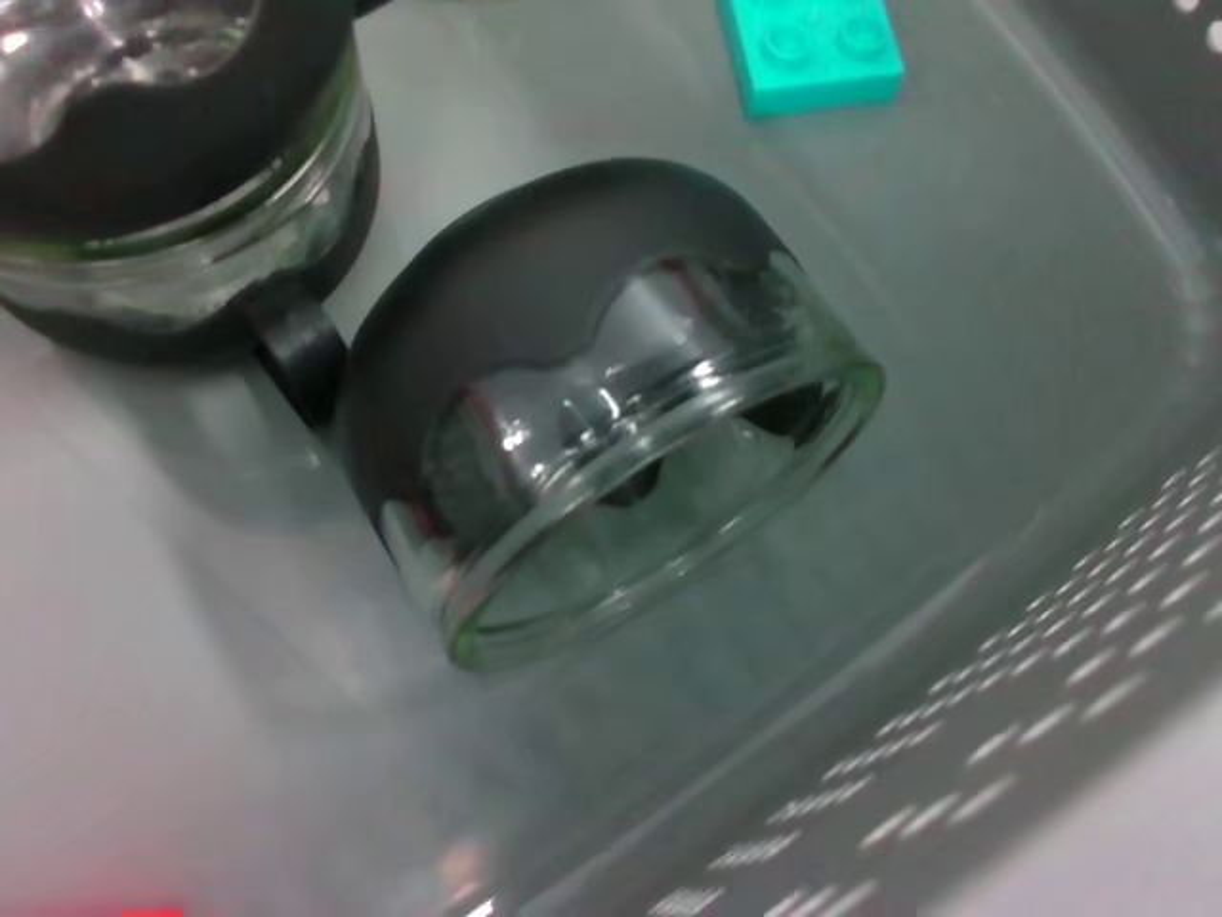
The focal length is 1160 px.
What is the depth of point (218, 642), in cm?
19.8
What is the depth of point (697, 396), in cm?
14.8
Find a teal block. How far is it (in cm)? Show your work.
Location: (808, 56)
Endpoints: (733, 60), (896, 39)
Size in the image = √((896 - 733)² + (60 - 39)²) = 164 px
Physical size ≈ 3.2 cm
Depth = focal length × physical size / size in the image = 1160 × 3.2 / 164 = 22.6 cm
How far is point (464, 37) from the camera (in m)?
0.238
